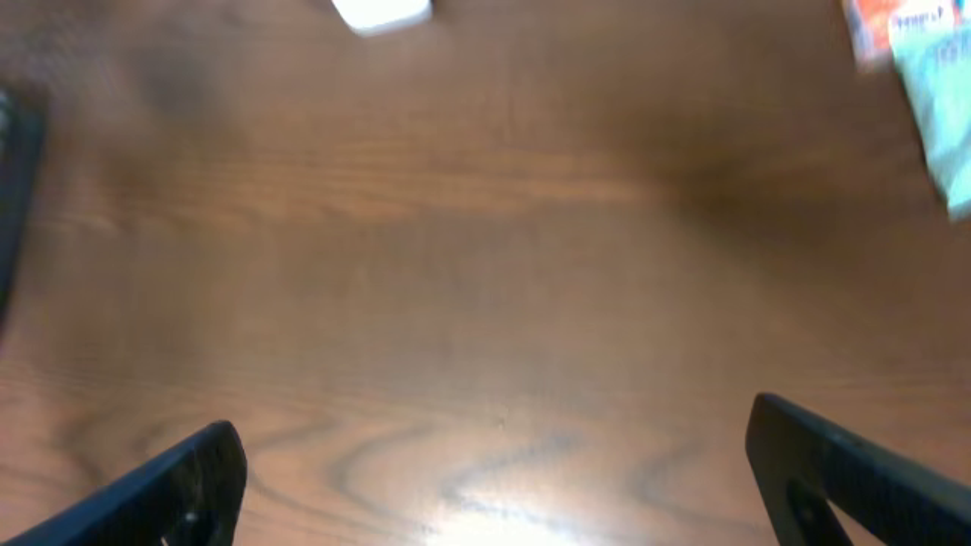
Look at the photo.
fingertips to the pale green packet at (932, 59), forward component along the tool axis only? The pale green packet at (932, 59): 11.4 inches.
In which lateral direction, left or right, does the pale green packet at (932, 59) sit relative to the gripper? I'm going with right.
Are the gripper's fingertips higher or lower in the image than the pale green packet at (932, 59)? The gripper's fingertips are lower in the image.
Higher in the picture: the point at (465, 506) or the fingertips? The fingertips are higher in the picture.
